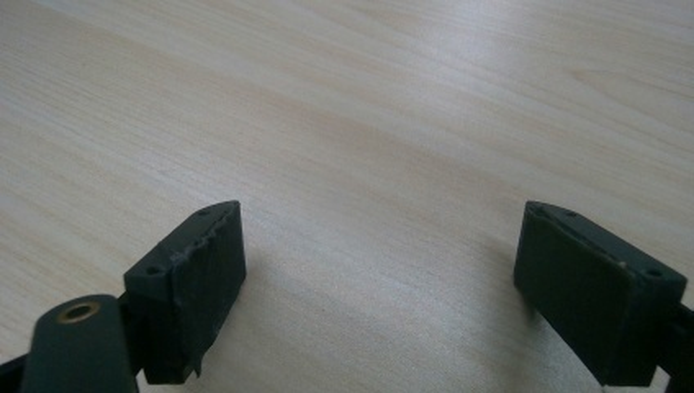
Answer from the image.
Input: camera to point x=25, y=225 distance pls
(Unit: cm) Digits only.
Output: 11.0
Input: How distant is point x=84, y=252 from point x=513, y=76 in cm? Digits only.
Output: 16.4
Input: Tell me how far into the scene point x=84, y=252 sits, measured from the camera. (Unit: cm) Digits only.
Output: 10.6
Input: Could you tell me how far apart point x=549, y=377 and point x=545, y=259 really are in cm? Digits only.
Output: 3.7
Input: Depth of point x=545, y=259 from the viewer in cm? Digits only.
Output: 7.8
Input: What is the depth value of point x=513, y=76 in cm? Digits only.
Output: 14.2
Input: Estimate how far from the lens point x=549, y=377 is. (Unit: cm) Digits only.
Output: 9.1
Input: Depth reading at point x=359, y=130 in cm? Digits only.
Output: 12.8
